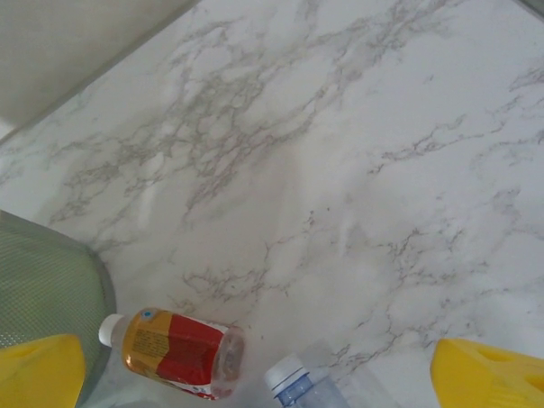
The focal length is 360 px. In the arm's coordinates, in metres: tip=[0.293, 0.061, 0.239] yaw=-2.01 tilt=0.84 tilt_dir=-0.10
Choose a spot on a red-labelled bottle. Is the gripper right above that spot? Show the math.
Red-labelled bottle: pixel (175, 351)
Where the gripper would land: (351, 350)
Gap right in the image ≈ -0.129 m
Gap up in the image ≈ -0.002 m
Image right, in the arm's axes = (cos(yaw), sin(yaw)) = (cos(-2.01), sin(-2.01)) = (-0.425, -0.905)
Image up, in the arm's axes = (-sin(yaw), cos(yaw)) = (0.905, -0.425)
Move = gap right × image right + gap up × image up = -0.129 × (-0.425, -0.905) + (-0.002) × (0.905, -0.425) = (0.053, 0.118) m
New position = tip + move = (0.293, 0.061) + (0.053, 0.118) = (0.346, 0.179) m
Distance to move = √(0.053² + 0.118²) = 0.129 m
Lined up (within 0.02 m)? 0.129 ≥ 0.02, so no
